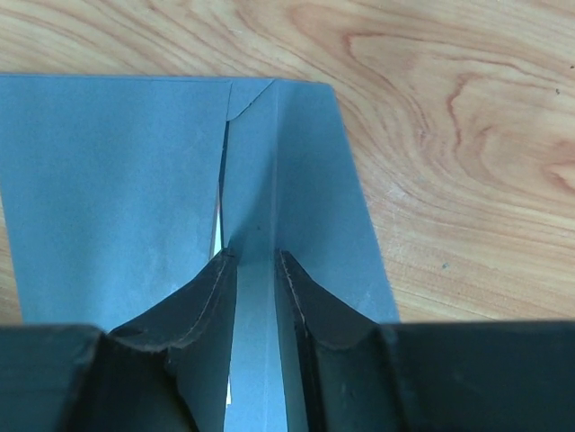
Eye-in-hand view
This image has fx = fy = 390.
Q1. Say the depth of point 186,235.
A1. Approximately 15.0 centimetres.

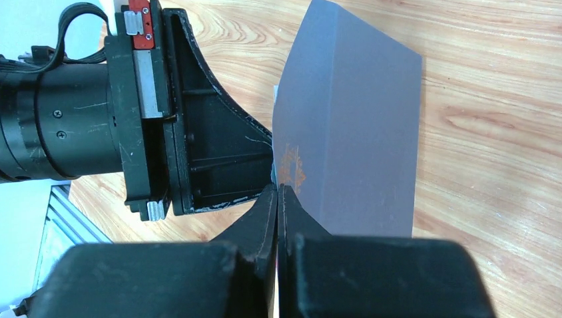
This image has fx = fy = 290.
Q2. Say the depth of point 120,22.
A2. Approximately 11.2 centimetres.

